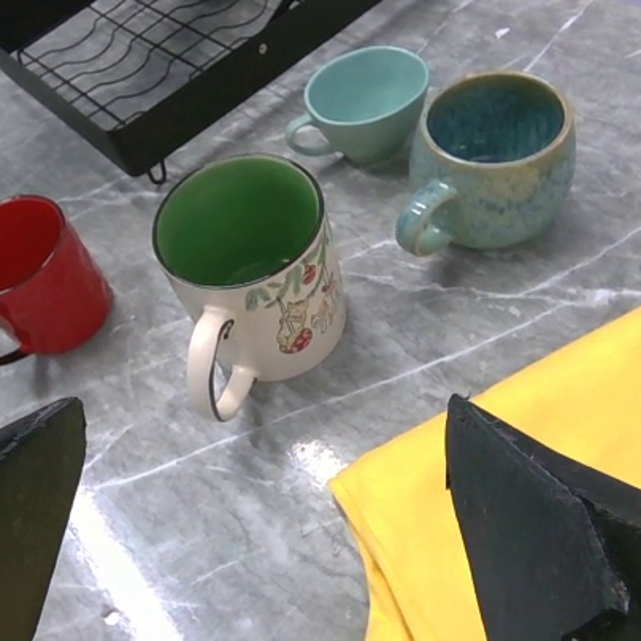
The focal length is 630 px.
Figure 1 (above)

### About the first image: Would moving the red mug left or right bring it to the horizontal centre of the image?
right

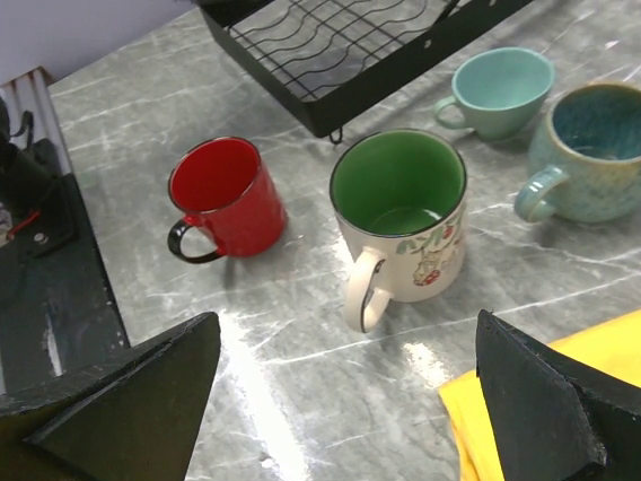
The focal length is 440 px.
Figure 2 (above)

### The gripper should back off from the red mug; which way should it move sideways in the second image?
right

